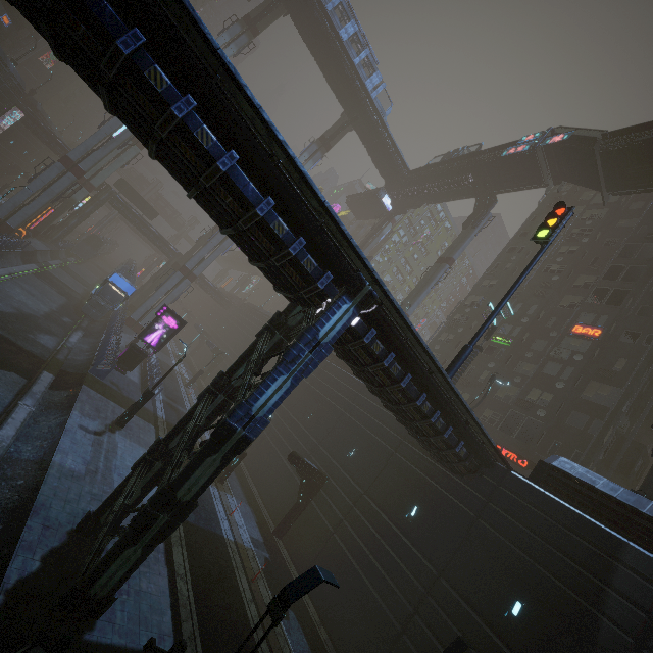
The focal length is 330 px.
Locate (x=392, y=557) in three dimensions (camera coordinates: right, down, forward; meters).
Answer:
(3.38, 11.86, 16.75)

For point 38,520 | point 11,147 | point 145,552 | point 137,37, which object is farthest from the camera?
point 11,147

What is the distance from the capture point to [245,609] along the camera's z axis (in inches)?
525

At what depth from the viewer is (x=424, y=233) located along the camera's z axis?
243 ft

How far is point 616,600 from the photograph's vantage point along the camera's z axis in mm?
11523

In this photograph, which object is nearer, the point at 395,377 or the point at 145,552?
the point at 145,552

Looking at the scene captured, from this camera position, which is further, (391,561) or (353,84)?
(353,84)

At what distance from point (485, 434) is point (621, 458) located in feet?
63.2

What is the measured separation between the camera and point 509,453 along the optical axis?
27.2 m

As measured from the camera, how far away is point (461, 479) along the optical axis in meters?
17.3

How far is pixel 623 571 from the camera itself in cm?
1186

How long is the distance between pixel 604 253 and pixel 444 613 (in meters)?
37.9

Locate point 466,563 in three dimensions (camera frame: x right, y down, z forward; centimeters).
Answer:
(642, 1085, 1493)

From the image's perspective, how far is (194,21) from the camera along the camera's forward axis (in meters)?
6.65

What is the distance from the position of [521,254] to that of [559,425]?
22.1 meters

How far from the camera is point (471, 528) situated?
615 inches

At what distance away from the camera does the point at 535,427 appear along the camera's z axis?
1035 inches

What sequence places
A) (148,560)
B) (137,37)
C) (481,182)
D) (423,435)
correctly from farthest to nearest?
(481,182)
(423,435)
(148,560)
(137,37)

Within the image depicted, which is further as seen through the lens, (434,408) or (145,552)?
(434,408)

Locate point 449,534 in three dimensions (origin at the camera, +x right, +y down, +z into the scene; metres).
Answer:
(6.07, 10.25, 16.12)

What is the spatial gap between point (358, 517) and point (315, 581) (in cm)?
1466

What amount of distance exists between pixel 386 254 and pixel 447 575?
60.1 metres

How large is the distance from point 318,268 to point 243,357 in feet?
14.8
